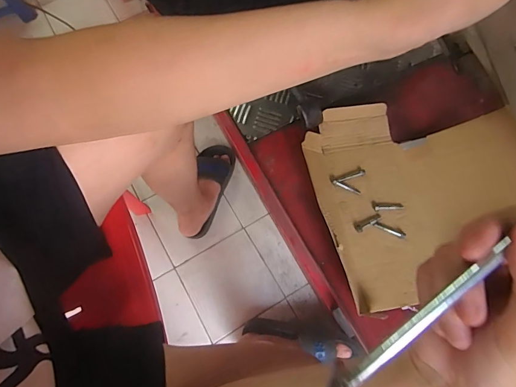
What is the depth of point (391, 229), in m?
0.490
